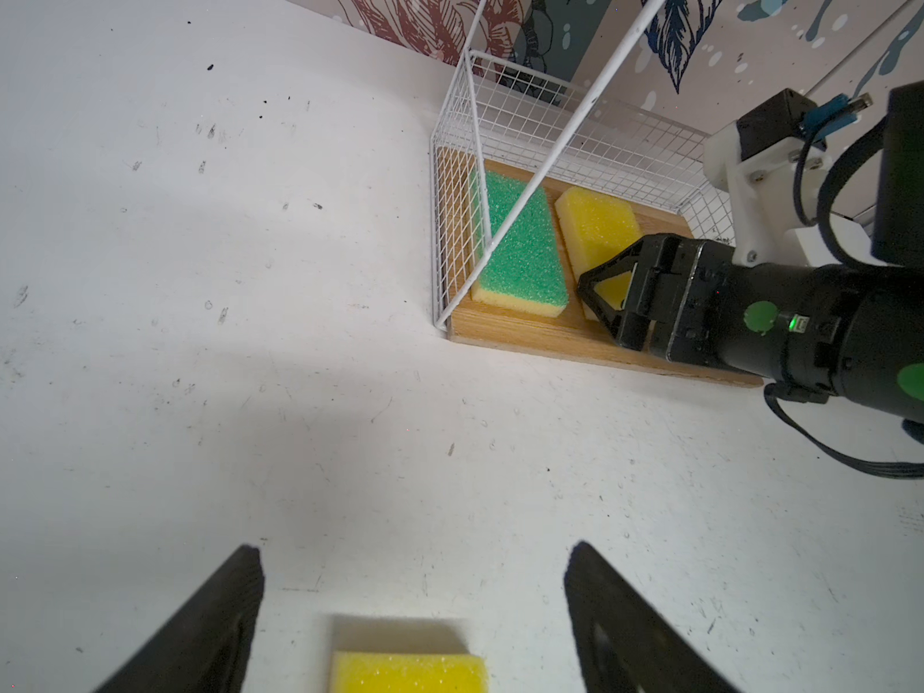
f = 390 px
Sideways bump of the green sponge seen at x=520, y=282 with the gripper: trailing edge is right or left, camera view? left
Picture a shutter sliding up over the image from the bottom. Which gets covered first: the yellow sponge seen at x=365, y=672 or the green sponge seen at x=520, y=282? the yellow sponge
